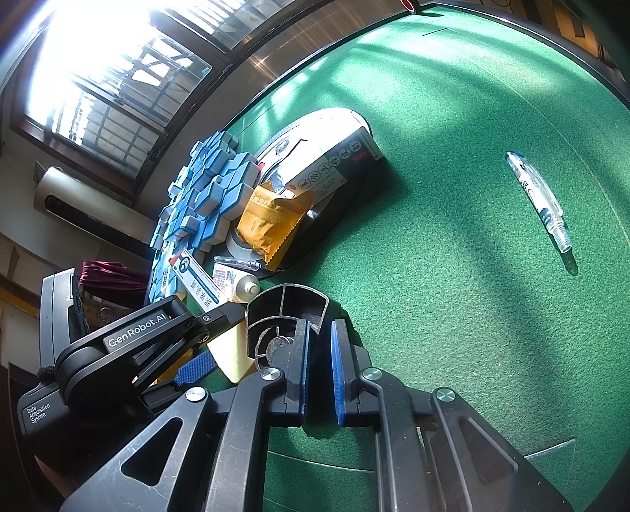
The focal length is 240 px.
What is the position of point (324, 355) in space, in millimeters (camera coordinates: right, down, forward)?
(4, 47, 122)

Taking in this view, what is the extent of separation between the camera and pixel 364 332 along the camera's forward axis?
13.7cm

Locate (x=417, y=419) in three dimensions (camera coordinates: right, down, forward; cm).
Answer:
(3.2, 4.8, 6.1)

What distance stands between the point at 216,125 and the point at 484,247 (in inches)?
57.43

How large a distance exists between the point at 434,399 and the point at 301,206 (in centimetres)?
15.5

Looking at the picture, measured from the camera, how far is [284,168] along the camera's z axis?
0.607 ft

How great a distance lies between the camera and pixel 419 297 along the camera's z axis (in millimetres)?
123

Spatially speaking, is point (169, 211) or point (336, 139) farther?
point (169, 211)

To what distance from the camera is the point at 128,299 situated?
2.922 ft

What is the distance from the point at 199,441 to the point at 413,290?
12.2 cm

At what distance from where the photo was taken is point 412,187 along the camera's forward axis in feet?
0.491

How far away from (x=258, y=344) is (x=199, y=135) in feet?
4.833

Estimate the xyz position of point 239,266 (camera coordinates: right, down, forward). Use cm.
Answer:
(-7.4, -0.1, 22.4)

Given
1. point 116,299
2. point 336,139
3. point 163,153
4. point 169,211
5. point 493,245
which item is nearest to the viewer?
point 493,245

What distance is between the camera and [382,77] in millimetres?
220

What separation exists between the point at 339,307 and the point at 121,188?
208.2cm

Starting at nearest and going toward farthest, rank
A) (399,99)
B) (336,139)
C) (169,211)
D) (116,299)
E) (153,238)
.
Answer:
(336,139) → (399,99) → (169,211) → (153,238) → (116,299)

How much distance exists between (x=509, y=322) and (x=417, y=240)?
0.073 meters

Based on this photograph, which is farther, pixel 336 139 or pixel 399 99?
pixel 399 99

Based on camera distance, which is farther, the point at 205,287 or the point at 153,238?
the point at 153,238

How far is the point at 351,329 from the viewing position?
0.467 ft

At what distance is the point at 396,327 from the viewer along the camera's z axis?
0.413 feet

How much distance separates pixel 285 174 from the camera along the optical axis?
0.180 m
